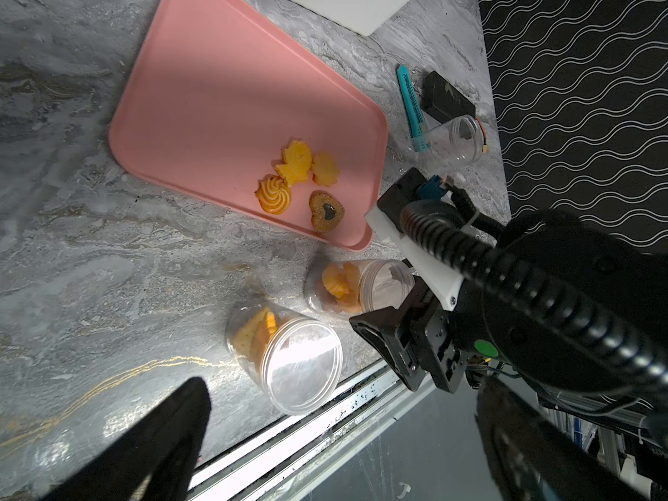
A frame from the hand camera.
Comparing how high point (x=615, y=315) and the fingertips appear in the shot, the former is higher.
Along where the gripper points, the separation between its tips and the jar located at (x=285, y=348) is 8.2 cm.
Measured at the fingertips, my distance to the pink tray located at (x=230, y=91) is 31.6 cm.
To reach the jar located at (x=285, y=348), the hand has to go left.
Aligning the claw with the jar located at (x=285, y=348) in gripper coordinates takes 4.2 cm left and 6.8 cm down.
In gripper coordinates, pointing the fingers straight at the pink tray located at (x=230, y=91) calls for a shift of 12.5 cm left and 8.3 cm up.
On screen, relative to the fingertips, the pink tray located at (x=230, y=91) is higher.
